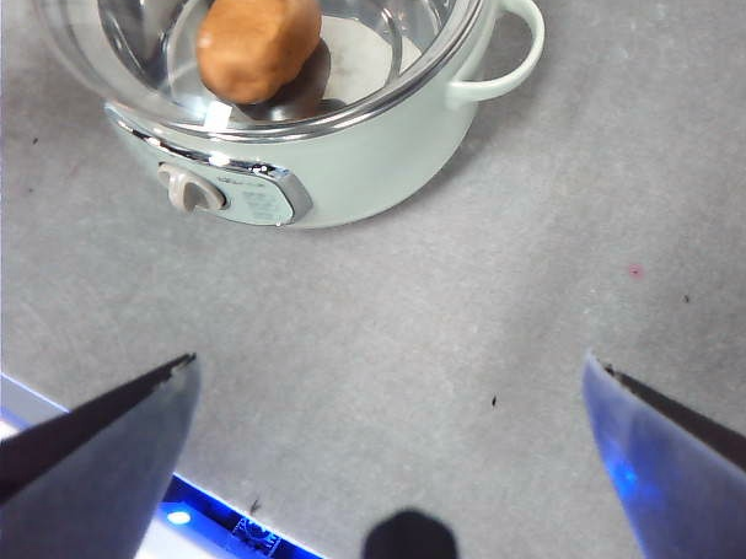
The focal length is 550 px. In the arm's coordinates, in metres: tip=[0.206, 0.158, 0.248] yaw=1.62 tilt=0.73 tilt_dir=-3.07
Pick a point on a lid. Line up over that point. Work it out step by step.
Lid: pixel (121, 25)
Going straight down, the gripper lands at: (406, 432)
Gap right in the image: about -0.173 m
Gap up in the image: about 0.227 m
Image right, in the arm's axes = (cos(yaw), sin(yaw)) = (cos(1.62), sin(1.62)) = (-0.049, 0.999)
Image up, in the arm's axes = (-sin(yaw), cos(yaw)) = (-0.999, -0.049)
Move = gap right * image right + gap up * image up = -0.173 * (-0.049, 0.999) + 0.227 * (-0.999, -0.049) = (-0.218, -0.184) m
New position = tip + move = (0.206, 0.158) + (-0.218, -0.184) = (-0.012, -0.026) m
Distance to move = sqrt((-0.218)^2 + (-0.184)^2) = 0.285 m
Lined up before the move (within 0.02 m)? 0.285 >= 0.02, so no
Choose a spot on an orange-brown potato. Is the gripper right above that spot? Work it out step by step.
Orange-brown potato: pixel (258, 37)
Going straight down, the gripper lands at: (406, 432)
Gap right in the image: about -0.087 m
Gap up in the image: about 0.211 m
Image right, in the arm's axes = (cos(yaw), sin(yaw)) = (cos(1.62), sin(1.62)) = (-0.049, 0.999)
Image up, in the arm's axes = (-sin(yaw), cos(yaw)) = (-0.999, -0.049)
Move = gap right * image right + gap up * image up = -0.087 * (-0.049, 0.999) + 0.211 * (-0.999, -0.049) = (-0.207, -0.097) m
New position = tip + move = (0.206, 0.158) + (-0.207, -0.097) = (-0.001, 0.061) m
Distance to move = sqrt((-0.207)^2 + (-0.097)^2) = 0.229 m
Lined up (within 0.02 m)? 0.229 >= 0.02, so no
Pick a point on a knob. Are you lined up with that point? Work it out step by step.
Knob: pixel (189, 191)
Going straight down, the gripper lands at: (406, 432)
Gap right in the image: about -0.121 m
Gap up in the image: about 0.122 m
Image right, in the arm's axes = (cos(yaw), sin(yaw)) = (cos(1.62), sin(1.62)) = (-0.049, 0.999)
Image up, in the arm's axes = (-sin(yaw), cos(yaw)) = (-0.999, -0.049)
Move = gap right * image right + gap up * image up = -0.121 * (-0.049, 0.999) + 0.122 * (-0.999, -0.049) = (-0.116, -0.127) m
New position = tip + move = (0.206, 0.158) + (-0.116, -0.127) = (0.090, 0.031) m
Distance to move = sqrt((-0.116)^2 + (-0.127)^2) = 0.172 m
Lined up (within 0.02 m)? 0.172 >= 0.02, so no
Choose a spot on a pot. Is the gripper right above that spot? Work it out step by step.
Pot: pixel (381, 105)
Going straight down, the gripper lands at: (406, 432)
Gap right in the image: about -0.013 m
Gap up in the image: about 0.146 m
Image right, in the arm's axes = (cos(yaw), sin(yaw)) = (cos(1.62), sin(1.62)) = (-0.049, 0.999)
Image up, in the arm's axes = (-sin(yaw), cos(yaw)) = (-0.999, -0.049)
Move = gap right * image right + gap up * image up = -0.013 * (-0.049, 0.999) + 0.146 * (-0.999, -0.049) = (-0.145, -0.020) m
New position = tip + move = (0.206, 0.158) + (-0.145, -0.020) = (0.061, 0.138) m
Distance to move = sqrt((-0.145)^2 + (-0.020)^2) = 0.146 m
Lined up (within 0.02 m)? 0.146 >= 0.02, so no
